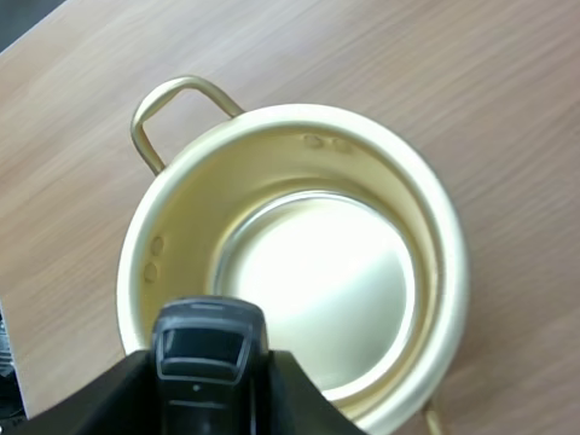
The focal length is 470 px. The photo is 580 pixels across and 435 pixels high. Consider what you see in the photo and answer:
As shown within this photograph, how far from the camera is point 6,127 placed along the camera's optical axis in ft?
1.31

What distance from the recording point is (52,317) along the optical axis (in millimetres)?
327

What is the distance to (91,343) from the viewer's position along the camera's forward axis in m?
0.31

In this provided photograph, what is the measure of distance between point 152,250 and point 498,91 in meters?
0.21

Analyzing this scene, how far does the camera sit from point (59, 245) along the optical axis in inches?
13.50

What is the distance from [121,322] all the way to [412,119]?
0.20 meters

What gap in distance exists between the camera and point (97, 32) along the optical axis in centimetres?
39.7

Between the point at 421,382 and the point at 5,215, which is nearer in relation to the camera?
the point at 421,382

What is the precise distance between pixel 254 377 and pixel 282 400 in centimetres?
1.8

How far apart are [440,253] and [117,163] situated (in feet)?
0.83

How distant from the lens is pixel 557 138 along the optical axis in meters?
0.26

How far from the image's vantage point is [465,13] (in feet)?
0.97

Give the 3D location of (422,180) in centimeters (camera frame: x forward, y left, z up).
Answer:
(20.4, -5.6, 1.5)

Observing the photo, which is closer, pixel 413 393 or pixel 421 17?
pixel 413 393

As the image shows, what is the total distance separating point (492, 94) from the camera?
27.8 centimetres

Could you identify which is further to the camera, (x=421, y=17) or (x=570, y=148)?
(x=421, y=17)

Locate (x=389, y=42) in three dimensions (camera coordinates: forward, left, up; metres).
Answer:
(0.308, -0.063, 0.111)

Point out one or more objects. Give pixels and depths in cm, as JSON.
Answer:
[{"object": "car", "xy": [203, 364], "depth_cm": 10.0}]
